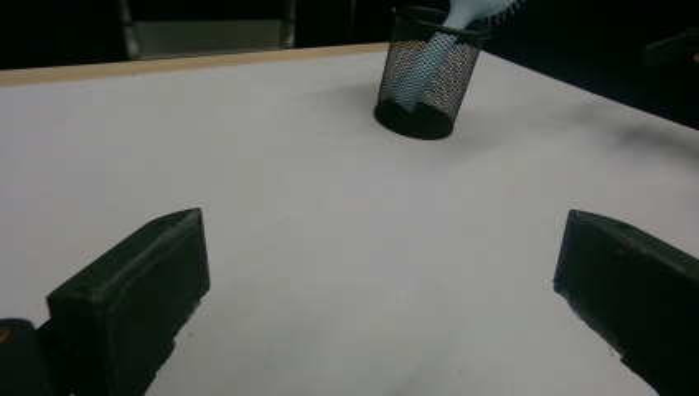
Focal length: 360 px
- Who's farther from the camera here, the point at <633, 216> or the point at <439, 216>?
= point at <633, 216>
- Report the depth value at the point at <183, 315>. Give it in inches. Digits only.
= 3.0
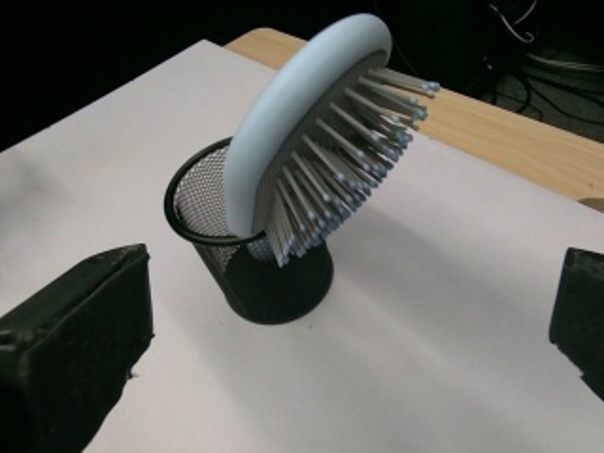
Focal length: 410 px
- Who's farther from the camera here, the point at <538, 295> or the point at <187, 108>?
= point at <187, 108>
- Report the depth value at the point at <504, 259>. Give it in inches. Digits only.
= 10.9
